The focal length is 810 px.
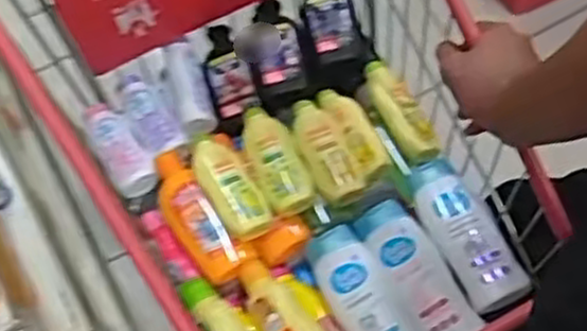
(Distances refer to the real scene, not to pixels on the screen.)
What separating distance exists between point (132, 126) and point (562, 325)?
60.1cm

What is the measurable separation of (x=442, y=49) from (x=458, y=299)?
0.822 feet

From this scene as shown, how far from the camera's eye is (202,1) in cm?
94.2

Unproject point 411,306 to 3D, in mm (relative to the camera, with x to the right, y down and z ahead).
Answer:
(117, 139, 794)

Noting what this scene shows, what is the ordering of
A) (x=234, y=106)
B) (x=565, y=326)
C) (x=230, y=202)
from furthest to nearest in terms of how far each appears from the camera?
1. (x=234, y=106)
2. (x=230, y=202)
3. (x=565, y=326)

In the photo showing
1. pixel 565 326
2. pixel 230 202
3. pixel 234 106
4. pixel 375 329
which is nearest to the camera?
pixel 565 326

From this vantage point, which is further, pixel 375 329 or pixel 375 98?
pixel 375 98

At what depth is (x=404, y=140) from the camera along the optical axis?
893 millimetres

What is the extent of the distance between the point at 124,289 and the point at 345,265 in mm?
671

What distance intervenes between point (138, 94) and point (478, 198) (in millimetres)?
430

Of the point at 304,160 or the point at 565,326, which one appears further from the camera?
the point at 304,160

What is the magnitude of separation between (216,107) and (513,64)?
1.337 feet

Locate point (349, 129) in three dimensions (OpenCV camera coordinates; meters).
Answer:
(0.062, -0.039, 0.905)

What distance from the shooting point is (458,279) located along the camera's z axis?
80.0 cm

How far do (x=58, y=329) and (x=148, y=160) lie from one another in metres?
0.247

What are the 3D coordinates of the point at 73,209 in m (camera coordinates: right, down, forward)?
(-0.368, 0.074, 1.366)

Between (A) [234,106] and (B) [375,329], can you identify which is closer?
(B) [375,329]

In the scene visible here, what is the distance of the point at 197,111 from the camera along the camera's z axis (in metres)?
0.939

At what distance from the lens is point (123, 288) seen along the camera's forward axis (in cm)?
138.1

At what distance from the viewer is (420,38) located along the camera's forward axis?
830 millimetres

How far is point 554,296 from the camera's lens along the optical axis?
0.492m

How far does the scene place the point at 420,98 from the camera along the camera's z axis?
0.900 meters

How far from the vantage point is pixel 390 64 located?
93.5 cm
